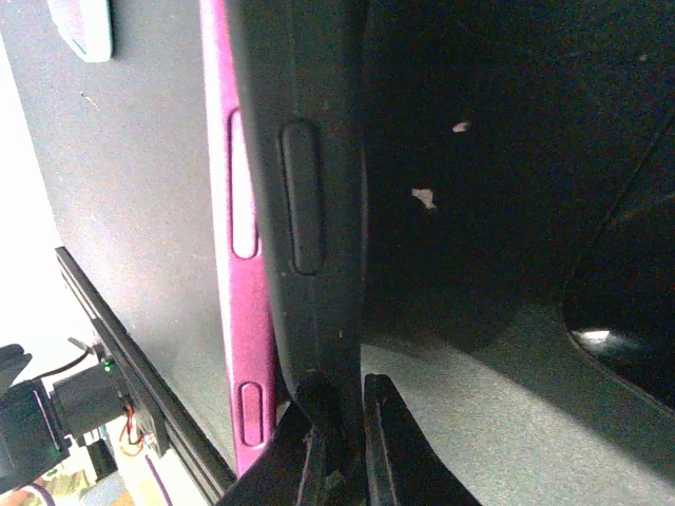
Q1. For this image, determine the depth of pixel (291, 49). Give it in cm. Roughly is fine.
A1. Pixel (291, 49) sits about 4 cm away.

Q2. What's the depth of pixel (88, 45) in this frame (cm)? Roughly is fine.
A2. Approximately 21 cm.

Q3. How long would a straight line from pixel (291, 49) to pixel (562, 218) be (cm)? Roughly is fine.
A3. I get 6 cm.

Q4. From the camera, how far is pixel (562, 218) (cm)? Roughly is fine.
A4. It's 7 cm away.

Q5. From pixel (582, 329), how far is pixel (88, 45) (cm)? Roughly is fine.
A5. Around 25 cm.

